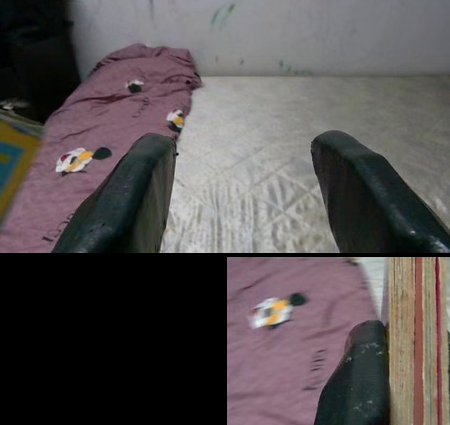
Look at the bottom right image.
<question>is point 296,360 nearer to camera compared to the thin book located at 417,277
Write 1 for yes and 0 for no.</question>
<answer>0</answer>
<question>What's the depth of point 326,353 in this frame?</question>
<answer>~55.3cm</answer>
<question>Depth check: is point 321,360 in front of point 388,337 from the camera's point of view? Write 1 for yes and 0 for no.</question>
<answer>0</answer>
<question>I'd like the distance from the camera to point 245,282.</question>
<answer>~79.4cm</answer>
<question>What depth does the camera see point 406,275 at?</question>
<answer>~7.1cm</answer>
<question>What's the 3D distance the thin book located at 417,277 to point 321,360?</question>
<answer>~48.1cm</answer>
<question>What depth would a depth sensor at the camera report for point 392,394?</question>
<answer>~6.6cm</answer>
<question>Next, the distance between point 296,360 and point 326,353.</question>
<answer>~5.7cm</answer>
